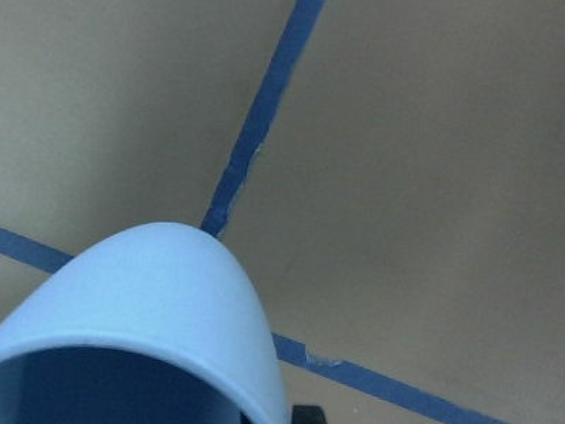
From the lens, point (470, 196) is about 26.6 cm away.
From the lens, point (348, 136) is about 25.8 cm away.
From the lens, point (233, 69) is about 24.9 cm away.
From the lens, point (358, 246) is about 26.5 cm away.
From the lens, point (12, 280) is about 25.4 cm away.
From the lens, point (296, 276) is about 26.4 cm away.
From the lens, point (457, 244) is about 26.9 cm away.
